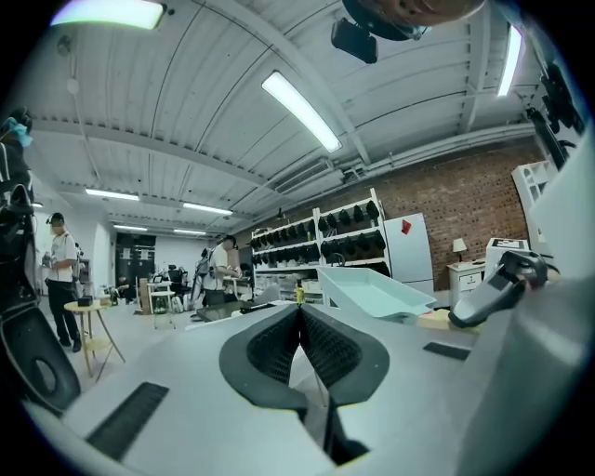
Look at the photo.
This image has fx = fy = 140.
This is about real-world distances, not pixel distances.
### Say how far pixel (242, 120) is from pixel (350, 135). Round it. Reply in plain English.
I get 163 centimetres.

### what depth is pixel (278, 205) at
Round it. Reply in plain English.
About 441 centimetres.

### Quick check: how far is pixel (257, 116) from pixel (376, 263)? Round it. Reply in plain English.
About 279 centimetres apart.

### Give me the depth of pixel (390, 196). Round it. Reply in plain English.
Somewhere near 247 centimetres.

